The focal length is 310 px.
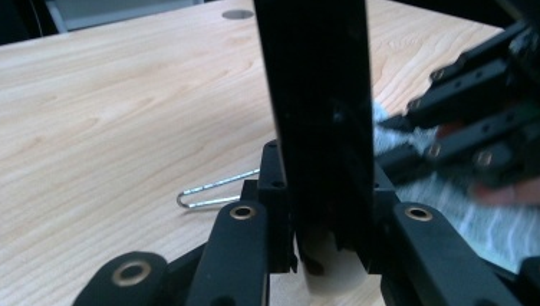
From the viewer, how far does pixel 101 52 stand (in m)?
0.38

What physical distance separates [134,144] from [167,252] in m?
0.10

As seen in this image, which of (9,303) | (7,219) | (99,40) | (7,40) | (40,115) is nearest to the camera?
(9,303)

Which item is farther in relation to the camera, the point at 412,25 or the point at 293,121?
the point at 412,25

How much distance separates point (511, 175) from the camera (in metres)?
0.13

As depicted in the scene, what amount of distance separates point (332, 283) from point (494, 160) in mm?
99

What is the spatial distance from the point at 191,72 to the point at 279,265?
29.0 cm

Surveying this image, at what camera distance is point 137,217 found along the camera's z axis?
0.629 feet

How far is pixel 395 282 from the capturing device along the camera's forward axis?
0.235ft

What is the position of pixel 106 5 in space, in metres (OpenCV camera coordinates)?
(-0.835, -0.760, 1.608)

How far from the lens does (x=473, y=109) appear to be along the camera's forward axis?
15.9cm

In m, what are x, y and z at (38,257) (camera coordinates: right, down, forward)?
(-0.124, 0.056, 0.172)

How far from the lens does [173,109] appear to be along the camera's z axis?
0.28m

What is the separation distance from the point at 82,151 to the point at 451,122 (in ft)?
0.83

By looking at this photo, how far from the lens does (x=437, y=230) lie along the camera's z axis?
0.07m

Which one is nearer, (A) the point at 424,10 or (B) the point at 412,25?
(B) the point at 412,25

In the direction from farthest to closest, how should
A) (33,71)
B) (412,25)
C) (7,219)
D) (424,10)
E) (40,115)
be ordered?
(424,10) → (412,25) → (33,71) → (40,115) → (7,219)

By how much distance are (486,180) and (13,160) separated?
0.982 feet

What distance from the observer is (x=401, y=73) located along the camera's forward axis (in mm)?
329

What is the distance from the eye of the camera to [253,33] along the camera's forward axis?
418 mm

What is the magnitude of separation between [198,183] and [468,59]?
0.581 feet

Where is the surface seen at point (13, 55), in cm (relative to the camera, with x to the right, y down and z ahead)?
(-29.9, -11.4, 37.1)

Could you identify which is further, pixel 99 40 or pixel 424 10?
pixel 424 10
